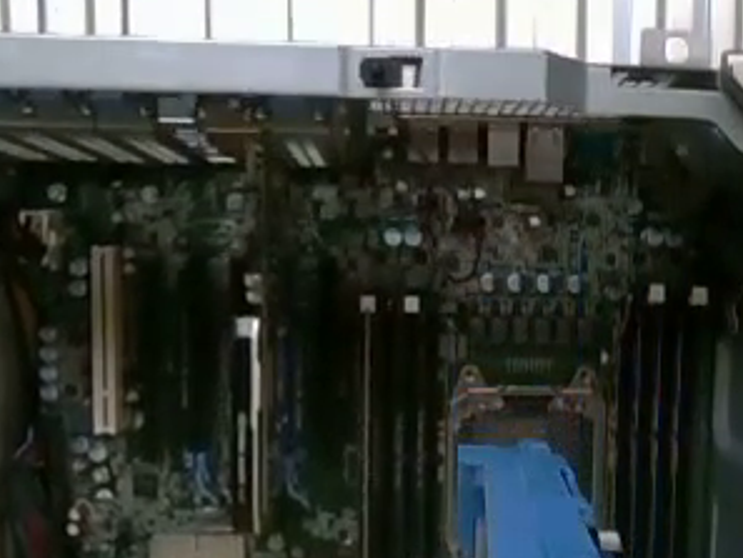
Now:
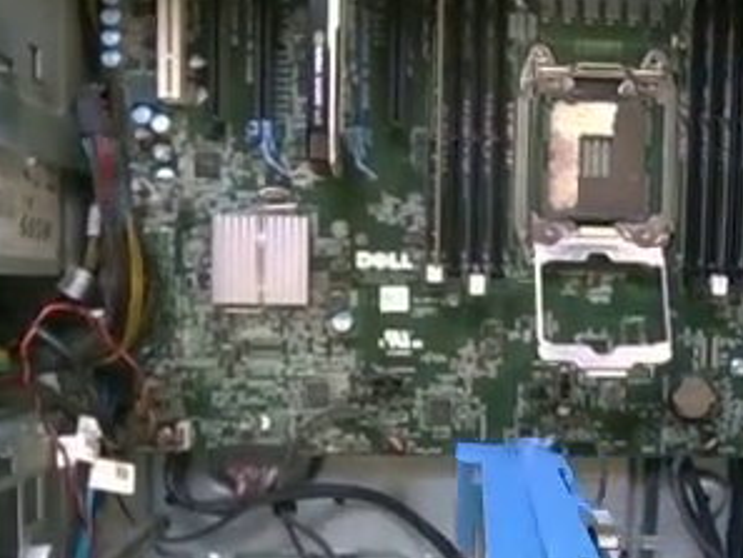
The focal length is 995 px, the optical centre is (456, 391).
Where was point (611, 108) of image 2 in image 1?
[541, 423]
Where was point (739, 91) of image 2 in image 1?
[667, 405]
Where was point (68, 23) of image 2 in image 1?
[6, 371]
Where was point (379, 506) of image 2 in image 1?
out of view
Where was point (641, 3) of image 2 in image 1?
[570, 323]
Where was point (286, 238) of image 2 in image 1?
[222, 555]
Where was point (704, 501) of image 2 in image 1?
out of view
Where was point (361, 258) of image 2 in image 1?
out of view
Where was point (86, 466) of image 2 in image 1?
out of view
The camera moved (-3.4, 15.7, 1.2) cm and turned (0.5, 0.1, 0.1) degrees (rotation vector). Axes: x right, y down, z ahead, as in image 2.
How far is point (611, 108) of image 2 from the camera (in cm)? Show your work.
In image 1: (541, 423)
Lens distortion: small
With the camera's turn undone = (541, 423) rotated by (-0.5, -0.1, -0.1) degrees = (539, 432)
Parallax in y = 432 - 108 = 324 px
Pixels from centre = 432 - 391 = 41 px
Depth = (focal length * move down - pixels from centre * move ahead) / parallax = (995 * 15.7 - 41 * 1.2) / 324 = (15621.5 - 49.2) / 324 = 15572.3 / 324 = 48.1 cm
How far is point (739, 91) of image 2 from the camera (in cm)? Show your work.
In image 1: (667, 405)
Lens distortion: small
With the camera's turn undone = (667, 405) rotated by (-0.5, -0.1, -0.1) degrees = (665, 413)
Parallax in y = 413 - 91 = 322 px
Pixels from centre = 413 - 391 = 22 px
Depth = (focal length * move down - pixels from centre * move ahead) / parallax = (995 * 15.7 - 22 * 1.2) / 322 = (15621.5 - 26.4) / 322 = 15595.1 / 322 = 48.4 cm
